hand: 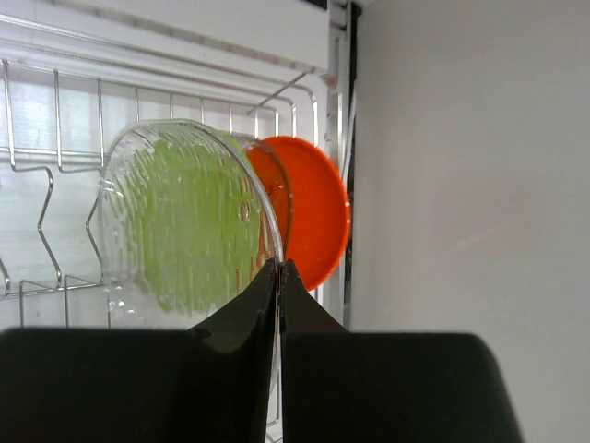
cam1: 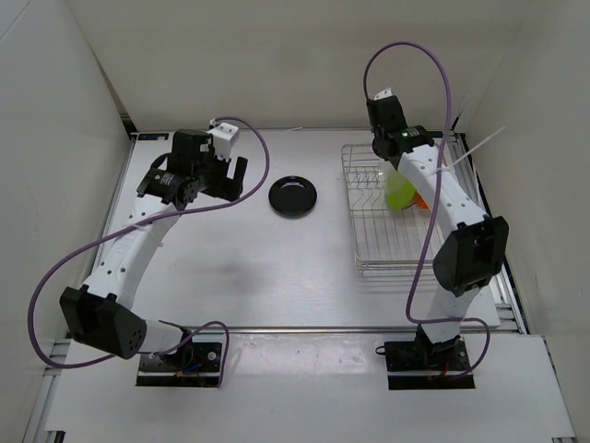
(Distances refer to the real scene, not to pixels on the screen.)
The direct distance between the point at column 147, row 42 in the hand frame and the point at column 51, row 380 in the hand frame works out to 374mm.
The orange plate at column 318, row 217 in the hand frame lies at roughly 323mm from the camera.
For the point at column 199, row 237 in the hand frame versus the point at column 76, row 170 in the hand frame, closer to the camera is the point at column 199, row 237 in the hand frame.
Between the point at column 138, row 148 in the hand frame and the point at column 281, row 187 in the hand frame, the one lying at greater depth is the point at column 281, row 187 in the hand frame.
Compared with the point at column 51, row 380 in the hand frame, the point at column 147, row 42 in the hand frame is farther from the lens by 303mm.
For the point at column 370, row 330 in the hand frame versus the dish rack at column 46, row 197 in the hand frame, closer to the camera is the dish rack at column 46, row 197 in the hand frame.
